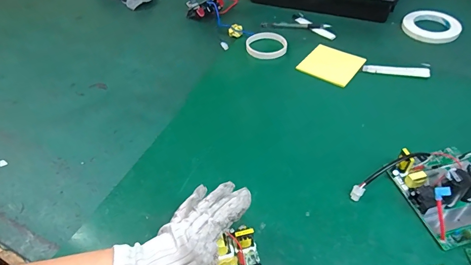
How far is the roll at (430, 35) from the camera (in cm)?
77.7
